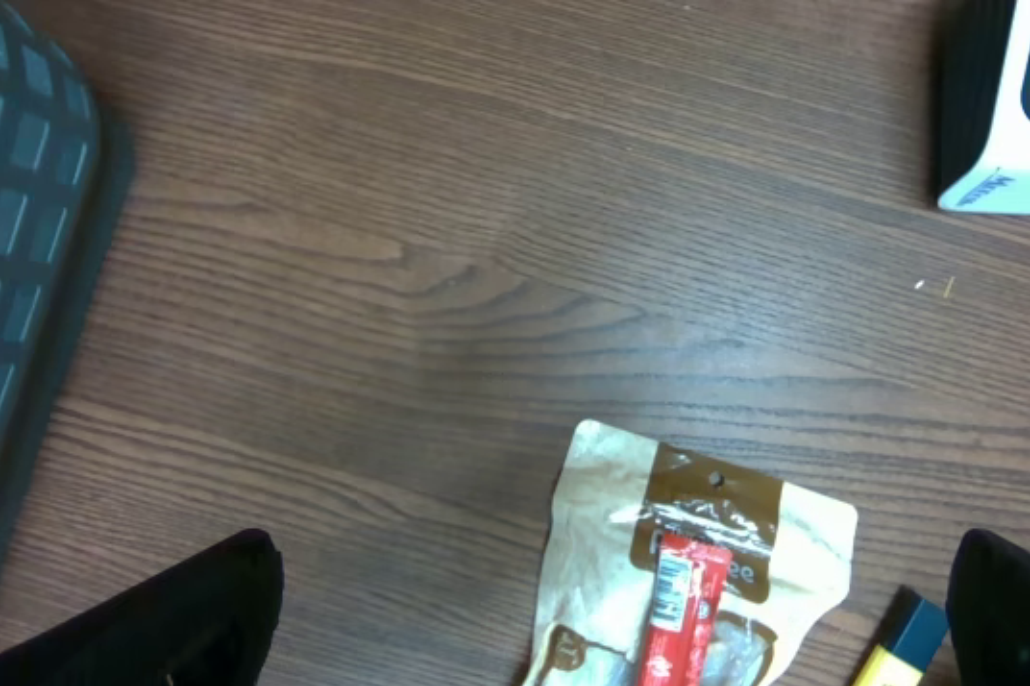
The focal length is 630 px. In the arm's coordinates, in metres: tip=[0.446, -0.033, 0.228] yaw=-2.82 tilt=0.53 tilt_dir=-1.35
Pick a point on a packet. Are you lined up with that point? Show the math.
Packet: at (644, 490)
Where the gripper would land: (579, 443)
Offset right in the image ≈ 0.034 m
Offset up in the image ≈ -0.023 m
Image right, in the arm's axes = (cos(yaw), sin(yaw)) = (cos(-2.82), sin(-2.82)) = (-0.949, -0.316)
Image up, in the arm's axes = (-sin(yaw), cos(yaw)) = (0.316, -0.949)
Move = offset right × image right + offset up × image up = 0.034 × (-0.949, -0.316) + (-0.023) × (0.316, -0.949) = (-0.040, 0.011) m
Goal = tip + move = (0.446, -0.033) + (-0.040, 0.011) = (0.406, -0.022) m
Length of the move = √((-0.040)² + 0.011²) = 0.041 m
Lined up (within 0.02 m)? 0.041 ≥ 0.02, so no
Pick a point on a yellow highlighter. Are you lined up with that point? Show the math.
Yellow highlighter: at (907, 644)
Where the gripper would land: (579, 443)
Offset right in the image ≈ 0.168 m
Offset up in the image ≈ -0.099 m
Image right, in the arm's axes = (cos(yaw), sin(yaw)) = (cos(-2.82), sin(-2.82)) = (-0.949, -0.316)
Image up, in the arm's axes = (-sin(yaw), cos(yaw)) = (0.316, -0.949)
Move = offset right × image right + offset up × image up = 0.168 × (-0.949, -0.316) + (-0.099) × (0.316, -0.949) = (-0.191, 0.041) m
Goal = tip + move = (0.446, -0.033) + (-0.191, 0.041) = (0.255, 0.008) m
Length of the move = √((-0.191)² + 0.041²) = 0.195 m
Lined up (within 0.02 m)? 0.195 ≥ 0.02, so no
